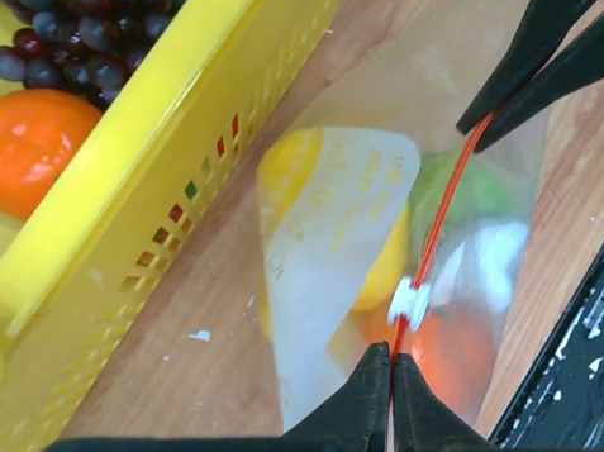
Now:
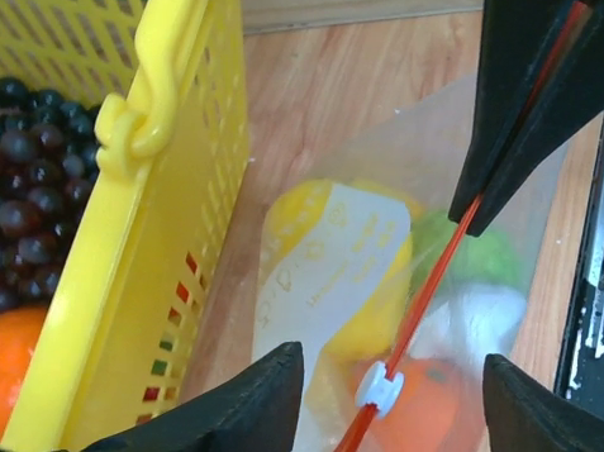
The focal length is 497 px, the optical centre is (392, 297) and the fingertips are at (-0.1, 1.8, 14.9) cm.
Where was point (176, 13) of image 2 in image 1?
out of view
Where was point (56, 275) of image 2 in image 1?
[109, 70]
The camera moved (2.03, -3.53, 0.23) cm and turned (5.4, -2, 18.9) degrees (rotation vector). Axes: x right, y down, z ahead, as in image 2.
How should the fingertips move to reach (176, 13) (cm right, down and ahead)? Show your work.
Same point in image 1: out of view, so can't triangulate
Depth ≈ 15.4 cm
Right of the camera = (x - centre x) × depth / focal length = (176 - 392) × 15.4 / 497 = -6.7 cm
Down from the camera = (y - centre y) × depth / focal length = (13 - 297) × 15.4 / 497 = -8.8 cm
From the fingertips = (right, down, depth) - fingertips = (-6.7, -8.8, 15.4) - (-0.1, 1.8, 14.9) = (-6.6, -10.6, 0.5) cm
Would closing now pinch that exact spot? no
